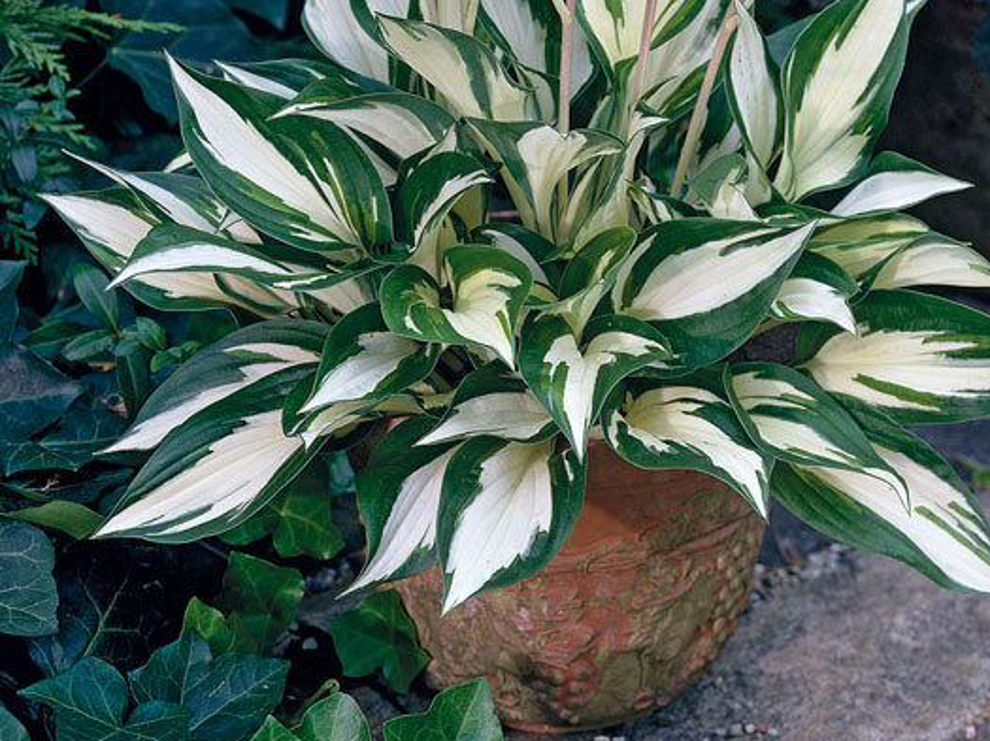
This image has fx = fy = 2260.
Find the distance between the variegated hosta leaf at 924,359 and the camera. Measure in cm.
117.3 centimetres.
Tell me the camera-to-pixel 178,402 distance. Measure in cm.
About 115.1 centimetres from the camera.
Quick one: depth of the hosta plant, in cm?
Depth: 110.7 centimetres.
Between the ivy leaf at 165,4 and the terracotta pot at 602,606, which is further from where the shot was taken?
That's the ivy leaf.
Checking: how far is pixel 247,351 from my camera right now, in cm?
I'd say 116.4 centimetres.
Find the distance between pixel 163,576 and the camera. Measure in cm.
It's about 121.3 centimetres away.
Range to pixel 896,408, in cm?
Somewhere near 116.5 centimetres.
